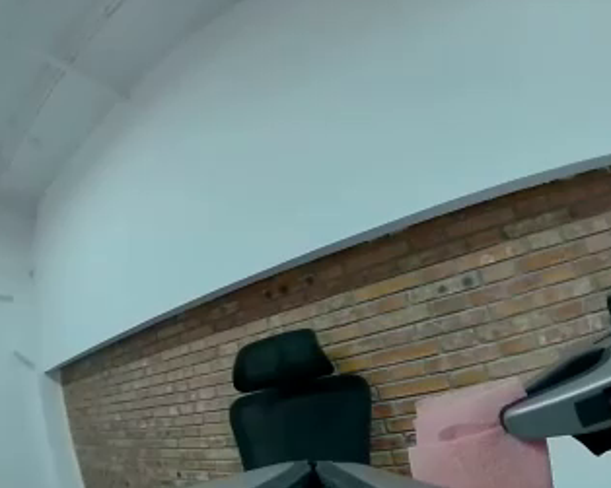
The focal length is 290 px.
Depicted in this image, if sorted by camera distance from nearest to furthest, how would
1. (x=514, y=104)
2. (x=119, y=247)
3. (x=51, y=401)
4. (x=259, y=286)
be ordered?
1. (x=514, y=104)
2. (x=259, y=286)
3. (x=119, y=247)
4. (x=51, y=401)

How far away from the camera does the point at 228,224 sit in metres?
1.216

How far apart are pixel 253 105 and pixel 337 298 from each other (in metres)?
0.940

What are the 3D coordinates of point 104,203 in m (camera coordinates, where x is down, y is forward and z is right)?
(-0.327, 1.767, -1.324)

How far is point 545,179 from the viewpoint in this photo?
2.645 ft

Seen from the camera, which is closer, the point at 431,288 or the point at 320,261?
the point at 431,288

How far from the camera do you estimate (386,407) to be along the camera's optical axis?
0.892 metres

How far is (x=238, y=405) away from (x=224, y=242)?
66.5cm

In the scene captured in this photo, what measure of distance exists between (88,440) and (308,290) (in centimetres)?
232.6

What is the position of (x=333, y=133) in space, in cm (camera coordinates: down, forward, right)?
(-41.6, 110.5, 10.4)

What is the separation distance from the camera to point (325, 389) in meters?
0.926

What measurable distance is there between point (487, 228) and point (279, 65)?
113.4 centimetres

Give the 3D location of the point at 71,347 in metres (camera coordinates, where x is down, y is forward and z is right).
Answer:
(0.659, 1.687, -1.713)

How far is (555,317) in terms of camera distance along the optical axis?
2.441ft

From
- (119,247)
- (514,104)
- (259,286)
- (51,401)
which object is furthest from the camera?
(51,401)

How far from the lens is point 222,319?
4.237 ft

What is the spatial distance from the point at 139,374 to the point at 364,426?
4.609 feet

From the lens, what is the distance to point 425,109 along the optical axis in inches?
38.57

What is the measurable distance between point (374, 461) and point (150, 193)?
1675mm

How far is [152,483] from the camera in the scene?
1.290 metres

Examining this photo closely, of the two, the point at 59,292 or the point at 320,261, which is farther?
the point at 59,292

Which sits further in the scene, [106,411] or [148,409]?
[106,411]

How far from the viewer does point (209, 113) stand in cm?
145.7
